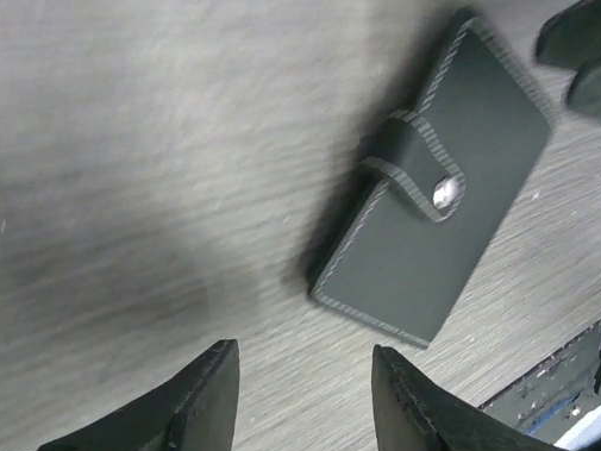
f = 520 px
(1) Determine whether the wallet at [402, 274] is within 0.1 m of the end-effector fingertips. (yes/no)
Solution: Yes
